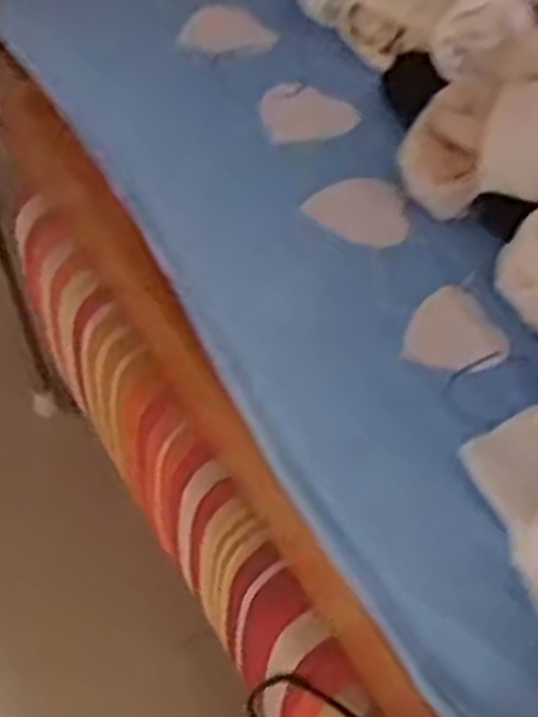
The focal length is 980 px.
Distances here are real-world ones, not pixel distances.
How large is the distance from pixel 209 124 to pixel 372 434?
9.96 inches

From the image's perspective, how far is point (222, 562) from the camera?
2.166ft

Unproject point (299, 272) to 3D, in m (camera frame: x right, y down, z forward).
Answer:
(0.017, -0.048, 0.578)

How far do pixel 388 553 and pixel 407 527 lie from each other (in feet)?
0.055

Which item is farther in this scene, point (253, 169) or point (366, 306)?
point (253, 169)

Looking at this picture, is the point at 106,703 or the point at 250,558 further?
the point at 106,703

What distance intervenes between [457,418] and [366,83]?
0.263 m

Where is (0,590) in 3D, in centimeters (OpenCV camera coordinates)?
(-35.8, 30.7, 127.1)

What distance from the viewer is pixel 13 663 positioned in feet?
3.994

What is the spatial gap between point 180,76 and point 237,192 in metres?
0.117

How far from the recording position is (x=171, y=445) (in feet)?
2.342

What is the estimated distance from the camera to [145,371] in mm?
729

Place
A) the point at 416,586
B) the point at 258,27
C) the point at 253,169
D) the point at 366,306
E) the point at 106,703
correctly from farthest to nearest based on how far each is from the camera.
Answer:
the point at 106,703, the point at 258,27, the point at 253,169, the point at 366,306, the point at 416,586

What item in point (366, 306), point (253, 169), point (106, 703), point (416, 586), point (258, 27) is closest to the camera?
point (416, 586)

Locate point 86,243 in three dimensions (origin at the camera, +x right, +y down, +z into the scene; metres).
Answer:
(-0.137, -0.084, 0.752)

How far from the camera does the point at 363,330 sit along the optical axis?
558 millimetres

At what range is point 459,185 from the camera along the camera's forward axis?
599mm

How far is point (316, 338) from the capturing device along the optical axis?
559mm

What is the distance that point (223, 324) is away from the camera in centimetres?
57.6

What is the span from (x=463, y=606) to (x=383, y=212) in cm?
24.7

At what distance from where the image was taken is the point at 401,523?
0.501m

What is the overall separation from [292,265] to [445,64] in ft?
0.527

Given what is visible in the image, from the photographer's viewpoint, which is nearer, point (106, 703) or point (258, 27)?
point (258, 27)
